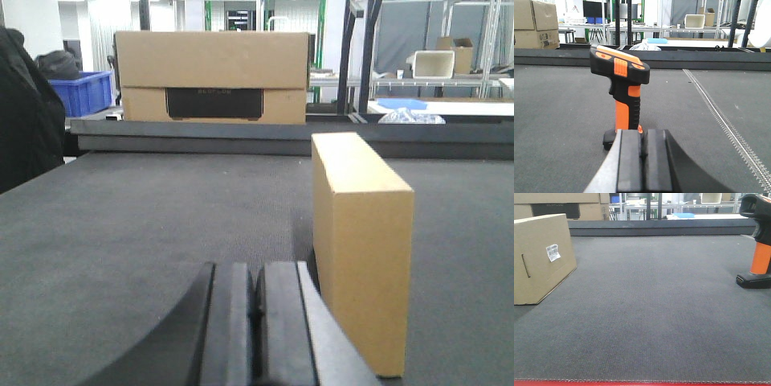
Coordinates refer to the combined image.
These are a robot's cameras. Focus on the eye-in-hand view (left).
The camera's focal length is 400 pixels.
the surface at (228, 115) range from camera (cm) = 100.6
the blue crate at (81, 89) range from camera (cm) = 160.6
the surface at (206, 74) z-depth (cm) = 97.3
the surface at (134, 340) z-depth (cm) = 35.4
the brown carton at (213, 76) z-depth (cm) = 97.5
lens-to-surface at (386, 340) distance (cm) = 30.2
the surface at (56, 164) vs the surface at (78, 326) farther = surface at (56, 164)
